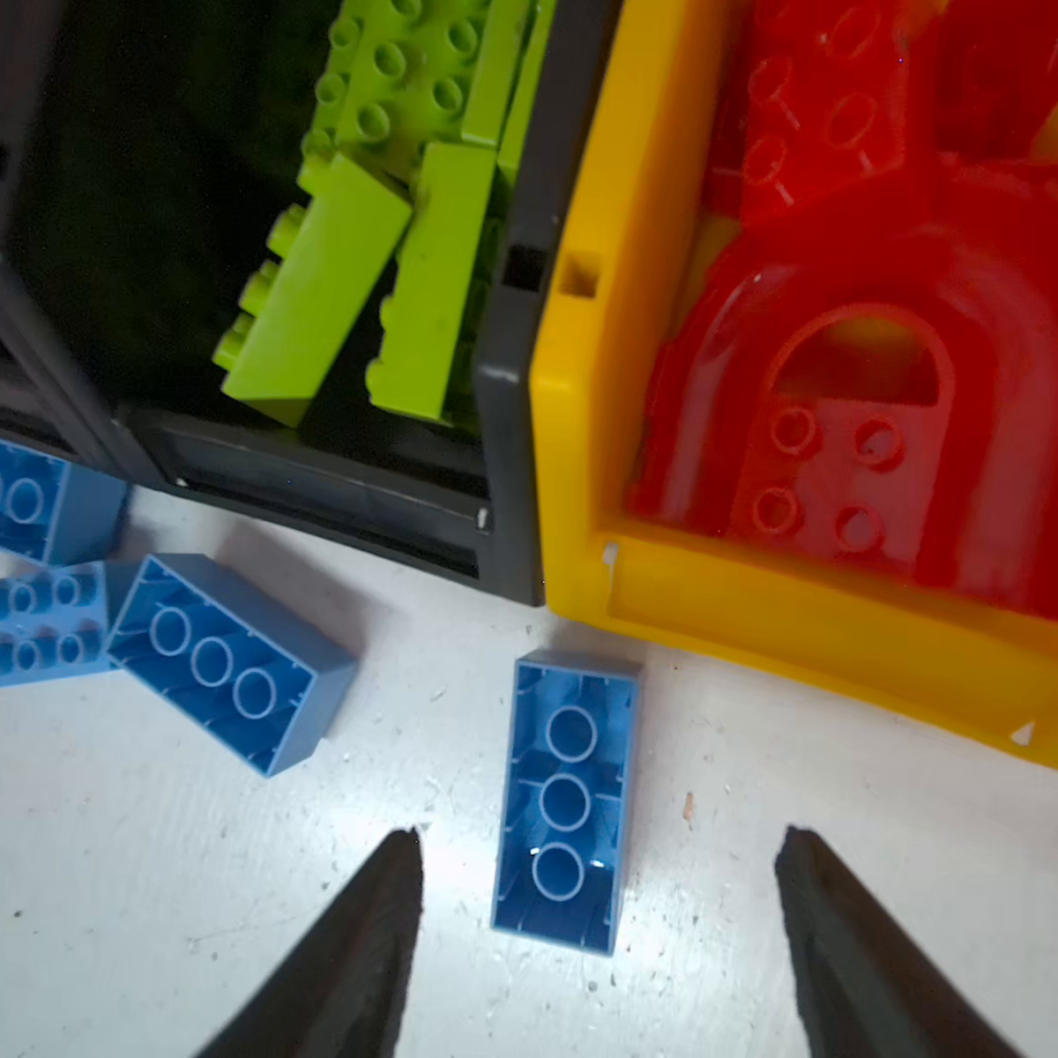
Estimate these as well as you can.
After a left-right flip of the image, is the blue lego at [217, 648] to the right or left of the blue brick at [11, 497]? Format: JSON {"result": "left"}
If a detector's box slid from the blue lego at [217, 648] onto the blue brick at [11, 497] by mistake, did it slide left or right? Format: JSON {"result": "left"}
